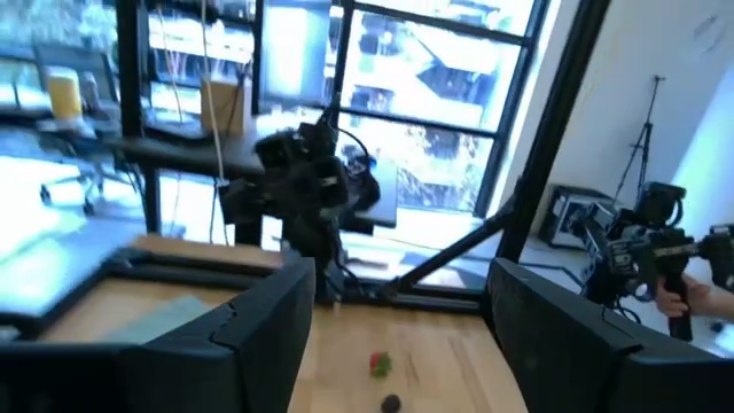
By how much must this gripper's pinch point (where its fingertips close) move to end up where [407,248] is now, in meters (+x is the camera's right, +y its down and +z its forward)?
(0.086, 0.078, 0.856)

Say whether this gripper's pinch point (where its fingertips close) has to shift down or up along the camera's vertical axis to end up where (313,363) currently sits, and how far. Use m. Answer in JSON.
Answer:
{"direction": "down", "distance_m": 0.212}

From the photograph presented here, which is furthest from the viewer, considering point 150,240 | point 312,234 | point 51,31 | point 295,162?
point 51,31

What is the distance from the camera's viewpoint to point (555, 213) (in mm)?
3452

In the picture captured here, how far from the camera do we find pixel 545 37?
10.268 feet

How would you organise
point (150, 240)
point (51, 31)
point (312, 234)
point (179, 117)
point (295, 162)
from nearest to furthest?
point (295, 162) < point (312, 234) < point (150, 240) < point (179, 117) < point (51, 31)

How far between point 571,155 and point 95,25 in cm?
385.8

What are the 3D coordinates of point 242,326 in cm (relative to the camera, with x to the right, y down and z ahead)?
(-2.3, 2.1, 6.6)

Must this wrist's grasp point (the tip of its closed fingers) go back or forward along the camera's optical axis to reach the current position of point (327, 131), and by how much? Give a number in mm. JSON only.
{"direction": "forward", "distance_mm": 453}

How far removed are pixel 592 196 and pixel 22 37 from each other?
15.300 feet

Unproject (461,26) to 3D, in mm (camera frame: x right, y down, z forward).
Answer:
(786, -1588, 3185)

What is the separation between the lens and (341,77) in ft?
10.649

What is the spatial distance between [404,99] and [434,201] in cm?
104.0

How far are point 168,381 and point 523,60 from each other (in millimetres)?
3813

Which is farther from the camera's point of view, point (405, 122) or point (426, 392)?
point (405, 122)

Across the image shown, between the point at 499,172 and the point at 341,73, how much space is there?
1759mm

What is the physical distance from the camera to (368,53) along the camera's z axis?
321.3 cm

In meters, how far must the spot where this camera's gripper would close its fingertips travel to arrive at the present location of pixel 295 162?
0.432

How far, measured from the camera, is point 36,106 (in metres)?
1.746

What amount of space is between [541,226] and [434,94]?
162.2 cm

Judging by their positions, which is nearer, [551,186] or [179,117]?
[179,117]

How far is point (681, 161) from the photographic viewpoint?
3335mm

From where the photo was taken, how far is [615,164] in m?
3.350

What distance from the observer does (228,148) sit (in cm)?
103.3

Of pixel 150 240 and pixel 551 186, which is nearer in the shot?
pixel 150 240

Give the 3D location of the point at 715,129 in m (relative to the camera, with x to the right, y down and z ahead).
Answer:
(2.892, -0.688, 3.085)

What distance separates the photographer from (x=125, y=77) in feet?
3.089
